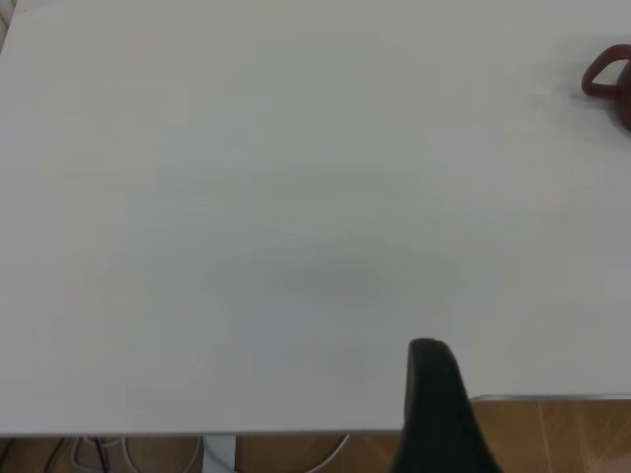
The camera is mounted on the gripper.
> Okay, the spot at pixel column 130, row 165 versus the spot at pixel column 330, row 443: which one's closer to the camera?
the spot at pixel column 130, row 165
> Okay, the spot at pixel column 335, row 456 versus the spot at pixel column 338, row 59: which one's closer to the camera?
the spot at pixel column 338, row 59
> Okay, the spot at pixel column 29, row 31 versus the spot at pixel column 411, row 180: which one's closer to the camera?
the spot at pixel column 411, row 180
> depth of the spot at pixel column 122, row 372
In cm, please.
48.1 cm
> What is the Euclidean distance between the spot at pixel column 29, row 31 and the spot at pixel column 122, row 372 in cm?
39.7 cm
